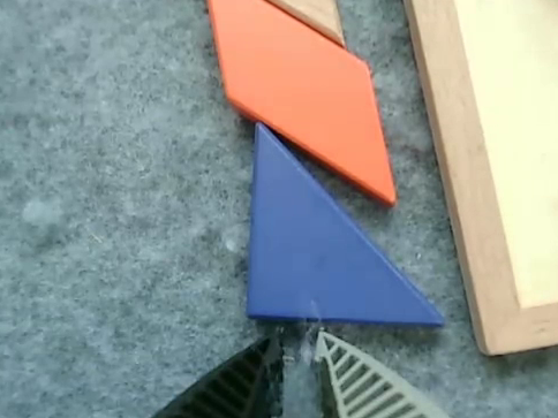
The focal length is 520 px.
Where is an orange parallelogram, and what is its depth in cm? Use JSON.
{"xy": [291, 81], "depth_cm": 12.6}
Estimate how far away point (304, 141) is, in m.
0.12
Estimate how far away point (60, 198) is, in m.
0.14
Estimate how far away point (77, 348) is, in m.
0.14
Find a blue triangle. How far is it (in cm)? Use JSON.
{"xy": [316, 268], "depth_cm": 12.3}
